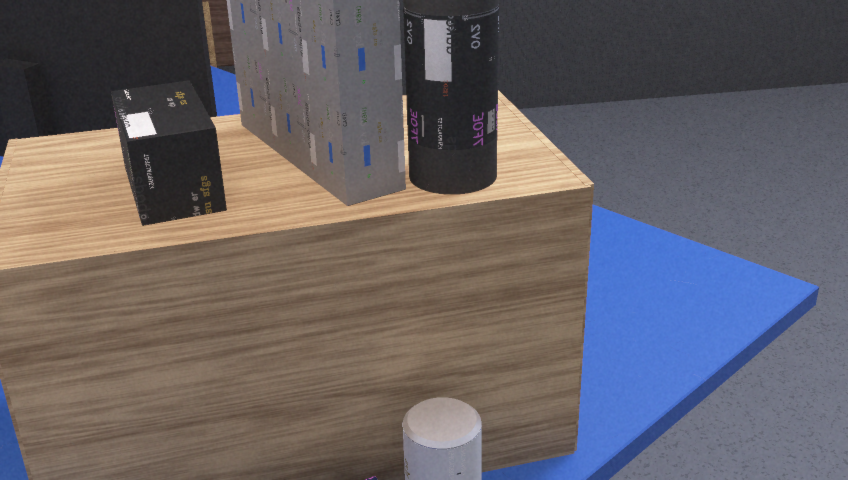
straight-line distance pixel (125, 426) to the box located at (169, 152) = 23.3 cm.
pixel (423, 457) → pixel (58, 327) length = 30.5 cm.
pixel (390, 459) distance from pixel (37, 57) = 67.5 cm.
